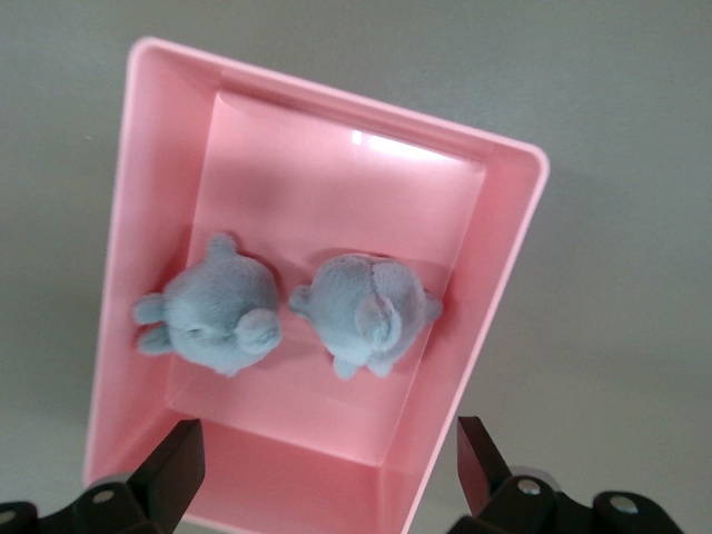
[request] Work out how far the spot at pixel <409, 138> is from the camera's viewpoint.
[reply] about 32.6 cm
[request] Has the spot at pixel <23, 45> got more than 15 cm of space between it and the camera?
[reply] yes
[request] Estimate how far the spot at pixel <477, 209> lies from the spot at pixel <402, 190> in the physical scene.
[reply] about 6.0 cm
[request] Compute the depth of the spot at pixel <477, 209> in camera coordinates.
[reply] about 33.0 cm
[request] Report the depth value at the spot at pixel <402, 190>.
[reply] about 34.1 cm
[request] What distance is the spot at pixel <551, 330> from the camera at?
[reply] about 36.3 cm
[request] Judging from the image, how far is the spot at pixel <409, 138> from the spot at pixel <551, 330>?
[reply] about 19.9 cm
